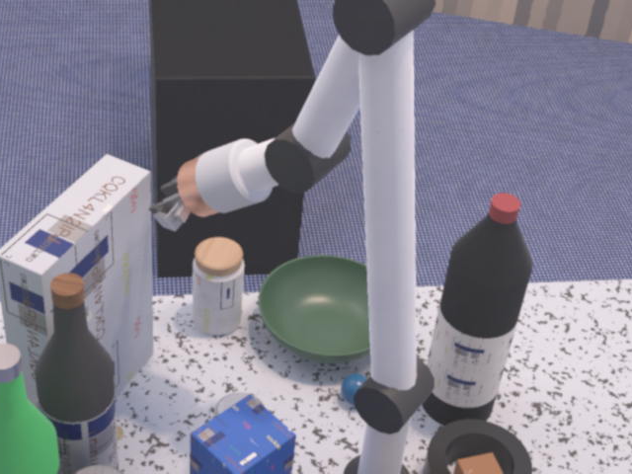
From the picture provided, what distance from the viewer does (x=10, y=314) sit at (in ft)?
3.75

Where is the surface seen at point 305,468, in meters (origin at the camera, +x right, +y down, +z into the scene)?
(-0.012, 0.259, 1.287)

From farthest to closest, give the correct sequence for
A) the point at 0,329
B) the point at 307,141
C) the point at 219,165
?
1. the point at 0,329
2. the point at 219,165
3. the point at 307,141

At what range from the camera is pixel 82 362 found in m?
1.09

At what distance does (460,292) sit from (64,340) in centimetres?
41.6

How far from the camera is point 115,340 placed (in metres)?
1.28

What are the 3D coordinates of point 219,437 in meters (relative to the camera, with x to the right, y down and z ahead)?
(-0.089, 0.185, 1.058)

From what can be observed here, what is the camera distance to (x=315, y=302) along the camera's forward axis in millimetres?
1478

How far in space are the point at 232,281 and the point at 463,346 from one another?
0.29 meters

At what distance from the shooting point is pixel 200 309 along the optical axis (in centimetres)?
140.0

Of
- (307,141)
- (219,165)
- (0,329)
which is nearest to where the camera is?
(307,141)

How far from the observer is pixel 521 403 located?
1.39 meters

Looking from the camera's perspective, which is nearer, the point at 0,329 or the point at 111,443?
the point at 111,443

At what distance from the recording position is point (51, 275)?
1097 mm

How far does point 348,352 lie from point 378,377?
302 mm

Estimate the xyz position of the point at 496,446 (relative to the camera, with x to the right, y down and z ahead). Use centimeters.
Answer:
(20.2, 23.5, 128.6)

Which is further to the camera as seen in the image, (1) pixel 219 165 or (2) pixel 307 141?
(1) pixel 219 165

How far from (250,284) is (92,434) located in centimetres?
170.9

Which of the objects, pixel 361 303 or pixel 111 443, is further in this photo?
pixel 361 303

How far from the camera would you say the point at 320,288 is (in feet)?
4.87

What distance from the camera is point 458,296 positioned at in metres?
1.22

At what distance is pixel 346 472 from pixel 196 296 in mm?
296

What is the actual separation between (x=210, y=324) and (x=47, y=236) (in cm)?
33.7
